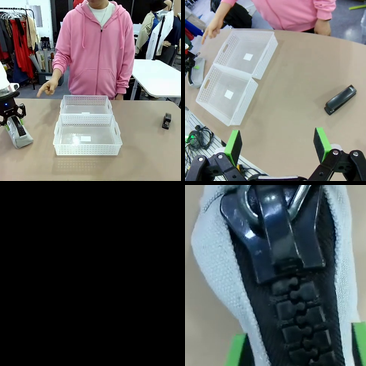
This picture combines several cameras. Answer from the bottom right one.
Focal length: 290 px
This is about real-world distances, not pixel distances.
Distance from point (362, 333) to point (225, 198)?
around 85 millimetres
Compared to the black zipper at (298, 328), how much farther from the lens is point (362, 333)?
around 27 millimetres
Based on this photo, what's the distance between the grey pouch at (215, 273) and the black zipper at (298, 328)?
around 37 millimetres
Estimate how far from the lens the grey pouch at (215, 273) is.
around 108 millimetres
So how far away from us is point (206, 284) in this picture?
around 183 millimetres
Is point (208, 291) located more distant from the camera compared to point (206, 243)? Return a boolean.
true
